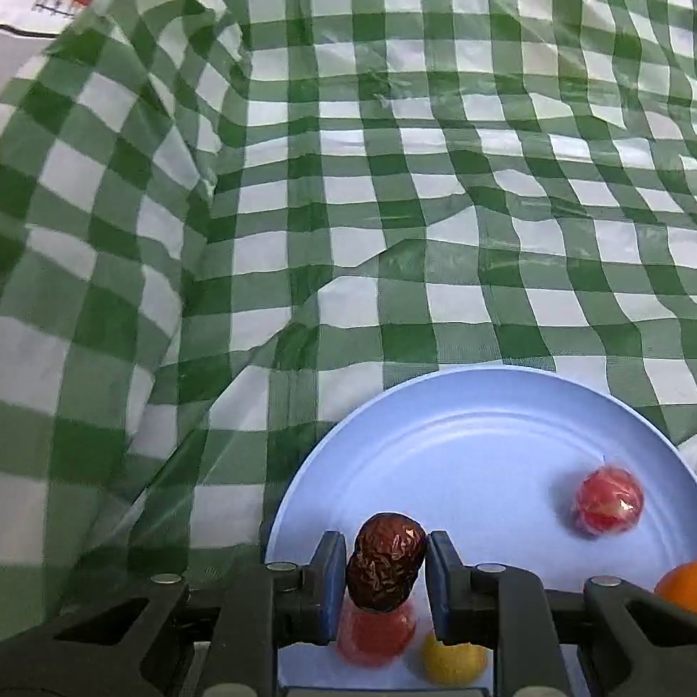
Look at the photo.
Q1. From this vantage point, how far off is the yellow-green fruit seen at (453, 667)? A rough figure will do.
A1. about 18 cm

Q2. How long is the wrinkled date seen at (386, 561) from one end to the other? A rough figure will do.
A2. about 3 cm

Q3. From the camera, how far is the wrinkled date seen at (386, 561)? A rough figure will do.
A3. about 13 cm

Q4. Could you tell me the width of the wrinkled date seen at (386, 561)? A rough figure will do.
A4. about 2 cm

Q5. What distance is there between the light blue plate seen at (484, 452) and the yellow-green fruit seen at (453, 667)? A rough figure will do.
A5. about 10 cm

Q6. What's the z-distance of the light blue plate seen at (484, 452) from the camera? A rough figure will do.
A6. about 23 cm

